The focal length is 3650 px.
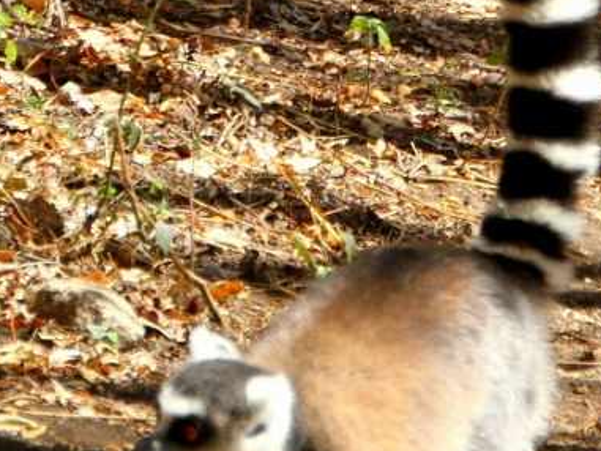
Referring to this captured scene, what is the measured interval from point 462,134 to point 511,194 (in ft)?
13.8

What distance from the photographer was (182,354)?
9.82 meters

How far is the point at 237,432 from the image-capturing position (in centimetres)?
699

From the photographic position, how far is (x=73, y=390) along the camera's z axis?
9399 mm

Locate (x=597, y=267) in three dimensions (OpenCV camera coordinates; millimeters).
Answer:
(922, 130, 11346)

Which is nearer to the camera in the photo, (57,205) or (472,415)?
(472,415)

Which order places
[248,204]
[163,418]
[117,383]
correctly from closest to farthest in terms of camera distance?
[163,418] → [117,383] → [248,204]

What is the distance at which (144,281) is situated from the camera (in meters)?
10.3

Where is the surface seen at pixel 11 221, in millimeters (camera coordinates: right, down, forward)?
(-812, -12, 10315)

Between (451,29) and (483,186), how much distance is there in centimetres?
209

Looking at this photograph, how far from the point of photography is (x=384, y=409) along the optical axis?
7.66 m

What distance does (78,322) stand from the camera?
385 inches

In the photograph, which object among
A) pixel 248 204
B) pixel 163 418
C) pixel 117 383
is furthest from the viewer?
pixel 248 204

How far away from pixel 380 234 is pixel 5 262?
70.0 inches

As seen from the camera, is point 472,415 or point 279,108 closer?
point 472,415

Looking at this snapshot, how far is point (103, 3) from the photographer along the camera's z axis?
1317 cm

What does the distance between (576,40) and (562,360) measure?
7.12 feet

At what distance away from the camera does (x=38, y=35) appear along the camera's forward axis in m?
12.4

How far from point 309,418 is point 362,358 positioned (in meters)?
0.47

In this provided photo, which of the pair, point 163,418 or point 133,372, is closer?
point 163,418

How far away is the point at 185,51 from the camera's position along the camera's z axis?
12.9 m

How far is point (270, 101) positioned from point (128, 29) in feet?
2.24

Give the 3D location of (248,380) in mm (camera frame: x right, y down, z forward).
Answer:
(-99, 296, 6987)
